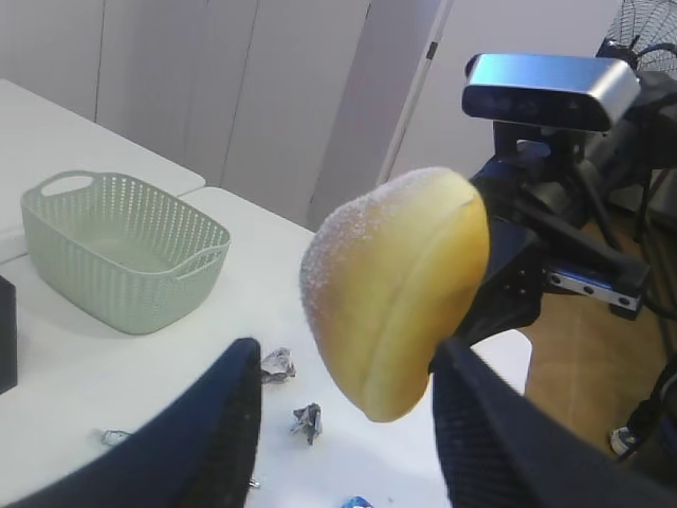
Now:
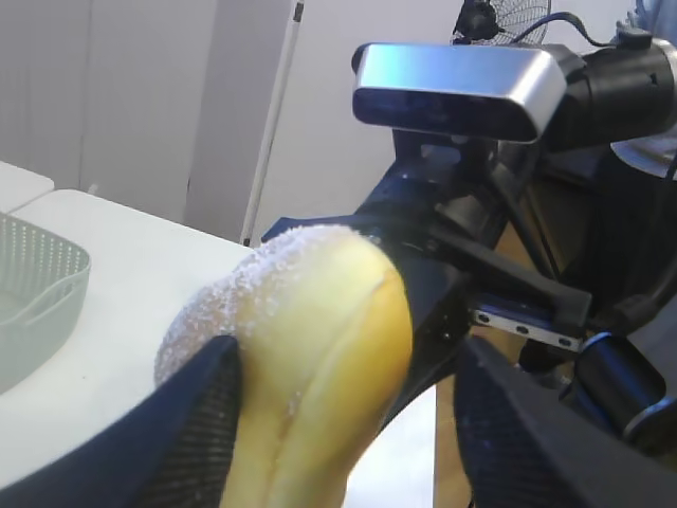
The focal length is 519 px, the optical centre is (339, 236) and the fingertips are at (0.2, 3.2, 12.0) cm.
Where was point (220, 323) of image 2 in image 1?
[356, 223]
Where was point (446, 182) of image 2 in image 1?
[536, 170]
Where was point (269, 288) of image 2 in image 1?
[392, 199]
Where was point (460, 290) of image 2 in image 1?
[537, 251]
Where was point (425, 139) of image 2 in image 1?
[520, 131]
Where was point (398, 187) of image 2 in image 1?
[492, 168]
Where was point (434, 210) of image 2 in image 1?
[520, 187]
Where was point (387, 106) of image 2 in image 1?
[490, 100]
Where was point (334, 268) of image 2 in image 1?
[437, 187]
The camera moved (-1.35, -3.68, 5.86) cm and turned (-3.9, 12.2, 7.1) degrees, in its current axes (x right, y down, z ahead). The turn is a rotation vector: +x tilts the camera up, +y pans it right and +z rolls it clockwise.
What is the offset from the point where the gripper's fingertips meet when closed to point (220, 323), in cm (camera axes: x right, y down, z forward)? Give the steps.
Same point in image 1: (356, 223)
Lens distortion: small
Without the rotation = (356, 223) rotated by (3.9, -12.2, -7.1) degrees = (241, 192)
Shift in y = 192 - 323 = -131 px
Pixels from centre = 192 - 236 = -44 px
Depth = (focal length · move down - pixels from centre · move ahead) / shift = (519 · (-3.68) - (-44) · 5.86) / (-131) = (-1909.92 - (-257.84)) / (-131) = -1652.08 / (-131) = 12.6 cm
Right of the camera = (x - centre x) · depth / focal length = (220 - 339) · 12.6 / 519 = -2.9 cm
Down from the camera = (y - centre y) · depth / focal length = (323 - 236) · 12.6 / 519 = 2.1 cm
Offset = (right, down, depth) - fingertips = (-2.9, 2.1, 12.6) - (0.2, 3.2, 12.0) = (-3.1, -1.1, 0.6) cm
Between the fingers? maybe
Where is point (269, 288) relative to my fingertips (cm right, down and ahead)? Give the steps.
Same point in image 1: (392, 199)
Lens distortion: small
Without the rotation = (392, 199) rotated by (3.9, -12.2, -7.1) degrees = (274, 164)
Shift in y = 164 - 288 = -124 px
Pixels from centre = 164 - 236 = -72 px
Depth = (focal length · move down - pixels from centre · move ahead) / shift = (519 · (-3.68) - (-72) · 5.86) / (-124) = (-1909.92 - (-421.92)) / (-124) = -1488 / (-124) = 12.0 cm
Right of the camera = (x - centre x) · depth / focal length = (269 - 339) · 12.0 / 519 = -1.6 cm
Down from the camera = (y - centre y) · depth / focal length = (288 - 236) · 12.0 / 519 = 1.2 cm
Offset = (right, down, depth) - fingertips = (-1.6, 1.2, 12.0) - (0.2, 3.2, 12.0) = (-1.8, -2.0, 0.0) cm
Between the fingers? no
